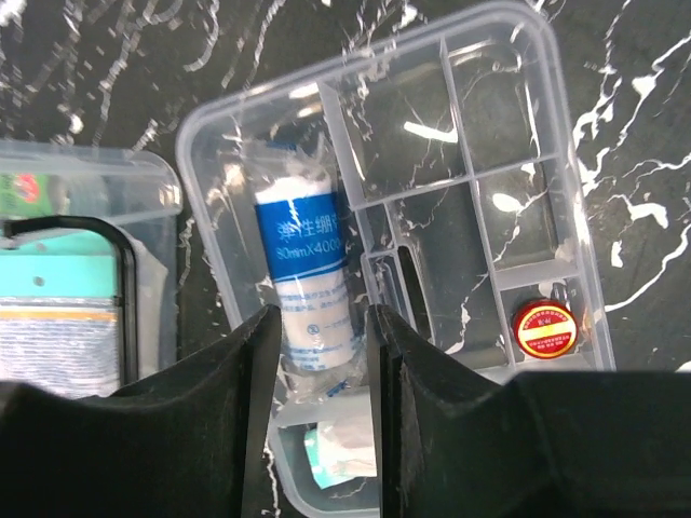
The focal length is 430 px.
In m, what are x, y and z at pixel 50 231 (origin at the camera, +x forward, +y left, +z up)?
(0.181, 0.128, 0.014)

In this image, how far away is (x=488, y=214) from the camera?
186 mm

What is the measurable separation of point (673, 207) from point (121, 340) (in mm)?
245

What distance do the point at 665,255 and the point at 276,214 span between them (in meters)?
0.16

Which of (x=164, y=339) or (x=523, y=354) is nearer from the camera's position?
(x=523, y=354)

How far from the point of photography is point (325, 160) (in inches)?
7.79

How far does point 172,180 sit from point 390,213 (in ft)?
0.37

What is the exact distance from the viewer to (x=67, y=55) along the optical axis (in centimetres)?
21.7

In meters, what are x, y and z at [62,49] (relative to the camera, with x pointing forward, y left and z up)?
(0.217, 0.147, 0.110)

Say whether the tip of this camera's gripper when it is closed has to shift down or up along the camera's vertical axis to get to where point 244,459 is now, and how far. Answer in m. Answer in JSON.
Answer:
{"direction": "down", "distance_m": 0.026}

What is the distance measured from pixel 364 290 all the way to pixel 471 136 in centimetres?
8.5

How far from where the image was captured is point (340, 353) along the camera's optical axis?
0.19 m

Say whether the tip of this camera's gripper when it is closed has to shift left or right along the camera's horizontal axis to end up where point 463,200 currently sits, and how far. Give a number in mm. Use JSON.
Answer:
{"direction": "right", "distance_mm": 60}

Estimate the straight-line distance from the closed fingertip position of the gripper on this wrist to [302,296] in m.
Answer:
0.03

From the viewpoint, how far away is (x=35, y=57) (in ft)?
0.73

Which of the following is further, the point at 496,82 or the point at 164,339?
the point at 164,339

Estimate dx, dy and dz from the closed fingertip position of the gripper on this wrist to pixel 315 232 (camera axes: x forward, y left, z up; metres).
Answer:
(0.026, 0.004, 0.029)

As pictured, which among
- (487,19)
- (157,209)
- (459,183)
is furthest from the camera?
(157,209)

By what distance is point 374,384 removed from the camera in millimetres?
122

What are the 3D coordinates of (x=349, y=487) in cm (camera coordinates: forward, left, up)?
(23.0, -0.2, -12.2)

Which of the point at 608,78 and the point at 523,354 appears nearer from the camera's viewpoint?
the point at 608,78

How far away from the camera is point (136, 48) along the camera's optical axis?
8.17 inches

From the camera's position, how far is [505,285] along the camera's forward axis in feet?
0.62

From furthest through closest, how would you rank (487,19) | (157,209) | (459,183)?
(157,209)
(459,183)
(487,19)

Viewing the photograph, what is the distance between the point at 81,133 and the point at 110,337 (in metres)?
0.11

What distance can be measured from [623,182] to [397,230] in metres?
0.10

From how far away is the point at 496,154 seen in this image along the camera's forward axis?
0.18m
